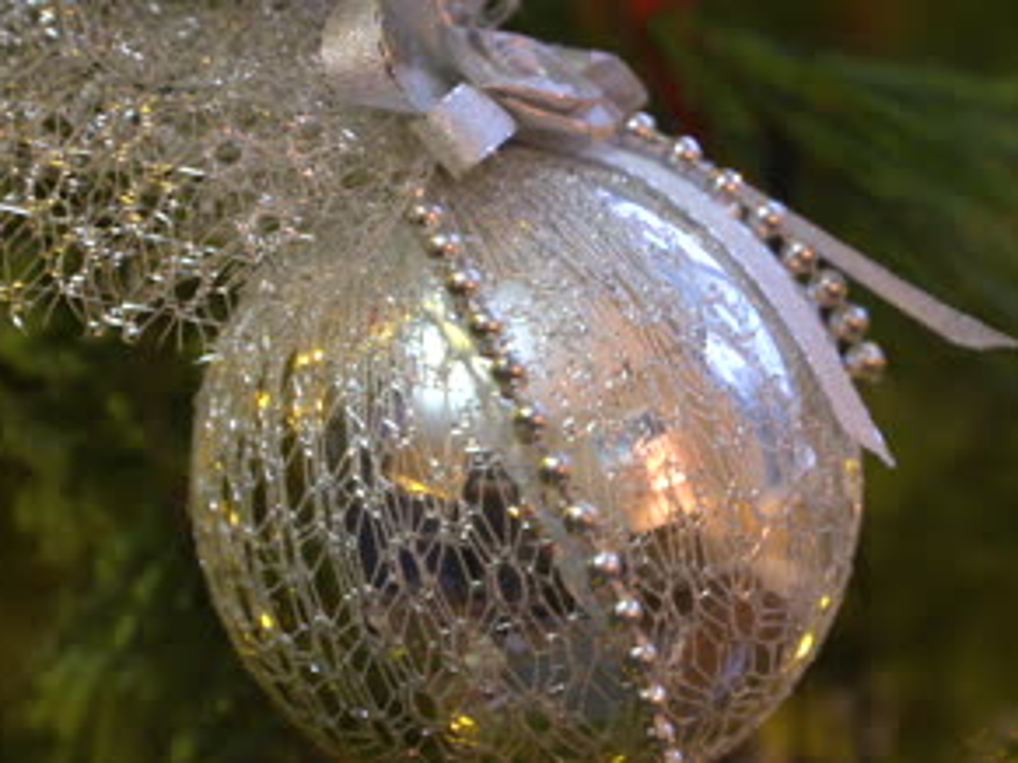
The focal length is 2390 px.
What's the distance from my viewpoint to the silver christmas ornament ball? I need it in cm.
Roughly 27.6 cm.
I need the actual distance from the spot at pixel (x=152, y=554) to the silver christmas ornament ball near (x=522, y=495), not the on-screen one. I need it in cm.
Roughly 6.2 cm.
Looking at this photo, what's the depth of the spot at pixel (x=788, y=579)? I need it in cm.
Roughly 29.1 cm.
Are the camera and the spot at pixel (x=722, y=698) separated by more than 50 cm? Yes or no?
No.
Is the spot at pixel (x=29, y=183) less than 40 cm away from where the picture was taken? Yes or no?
Yes.
